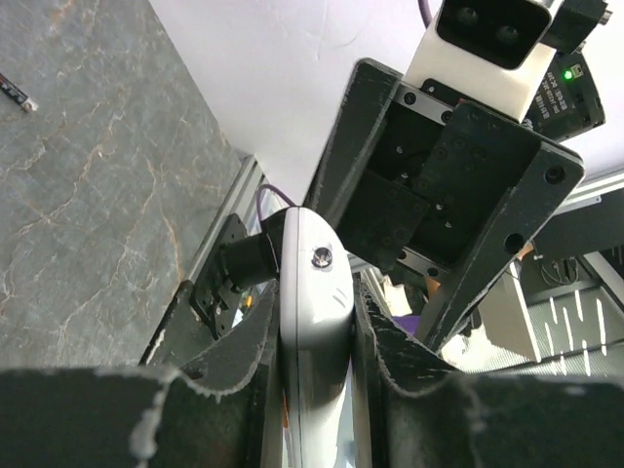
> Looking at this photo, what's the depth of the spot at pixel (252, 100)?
Approximately 28.9 inches
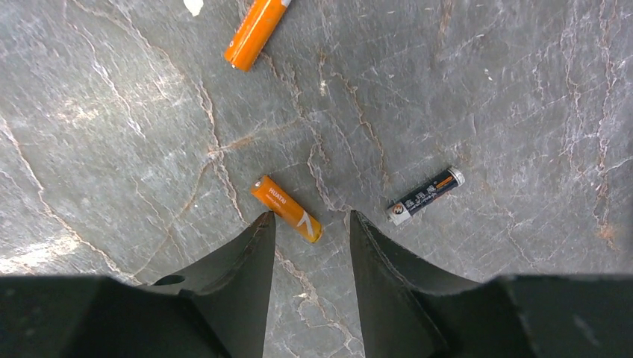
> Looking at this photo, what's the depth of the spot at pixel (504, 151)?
Approximately 6.7 inches
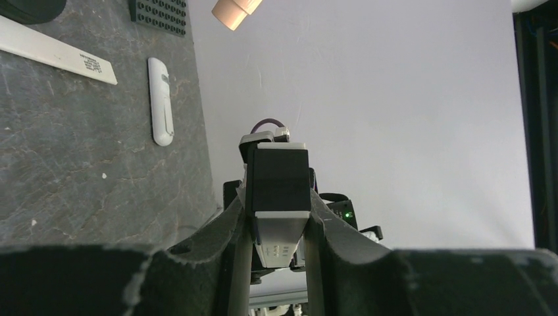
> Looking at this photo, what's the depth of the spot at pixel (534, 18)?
Approximately 79.4 inches
